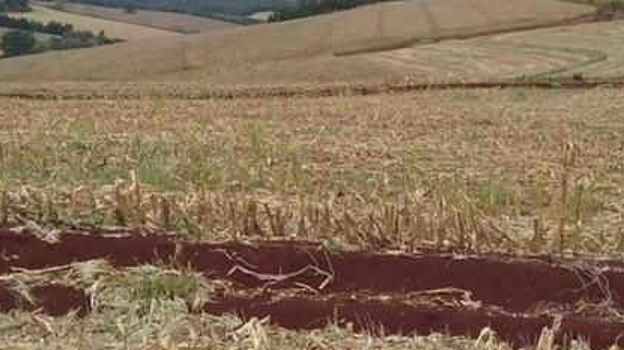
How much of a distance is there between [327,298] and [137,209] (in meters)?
3.26

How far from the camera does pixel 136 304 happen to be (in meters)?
7.95

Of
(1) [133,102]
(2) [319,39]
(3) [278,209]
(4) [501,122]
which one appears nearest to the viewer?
(3) [278,209]

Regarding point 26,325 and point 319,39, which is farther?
point 319,39

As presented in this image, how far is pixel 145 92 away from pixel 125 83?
720 centimetres

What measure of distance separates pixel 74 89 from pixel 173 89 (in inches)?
153

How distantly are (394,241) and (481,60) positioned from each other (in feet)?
128

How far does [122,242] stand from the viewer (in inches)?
389

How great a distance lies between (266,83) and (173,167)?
26558 mm

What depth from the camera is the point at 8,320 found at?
7.48 m

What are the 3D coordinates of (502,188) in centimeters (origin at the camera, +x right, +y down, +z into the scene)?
(299, 21, 1546)

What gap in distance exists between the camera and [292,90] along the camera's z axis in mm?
37258

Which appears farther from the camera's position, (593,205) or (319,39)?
(319,39)

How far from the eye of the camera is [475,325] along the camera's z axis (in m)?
7.74

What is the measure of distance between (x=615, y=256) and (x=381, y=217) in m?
2.45

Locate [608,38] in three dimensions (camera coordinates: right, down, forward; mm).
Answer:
(16073, -7415, 53825)

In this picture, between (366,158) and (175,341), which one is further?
(366,158)

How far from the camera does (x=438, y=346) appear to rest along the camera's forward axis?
6.88m

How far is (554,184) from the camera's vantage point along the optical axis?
16263 millimetres

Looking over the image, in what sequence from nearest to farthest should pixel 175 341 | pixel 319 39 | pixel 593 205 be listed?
pixel 175 341 → pixel 593 205 → pixel 319 39

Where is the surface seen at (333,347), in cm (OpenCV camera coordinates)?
(14, 115, 658)

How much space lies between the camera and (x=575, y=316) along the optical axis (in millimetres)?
8185

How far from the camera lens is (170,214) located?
10836mm
